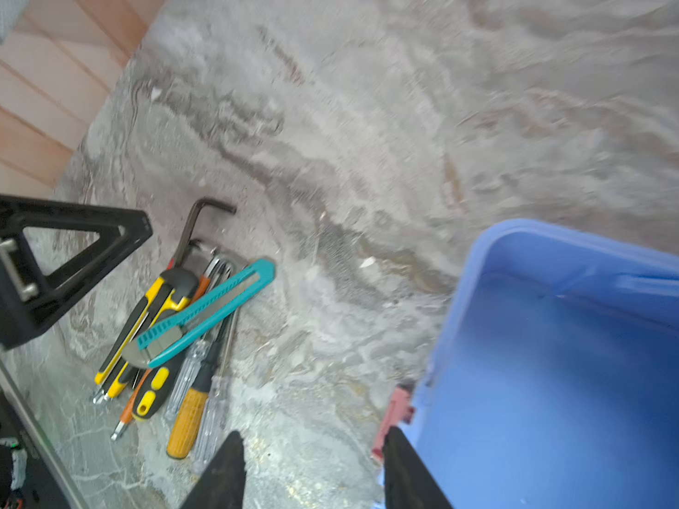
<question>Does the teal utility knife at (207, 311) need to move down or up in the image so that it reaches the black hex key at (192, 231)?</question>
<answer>up</answer>
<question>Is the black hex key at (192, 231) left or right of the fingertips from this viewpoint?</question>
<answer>left</answer>
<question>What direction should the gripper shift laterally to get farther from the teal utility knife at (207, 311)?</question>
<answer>right</answer>
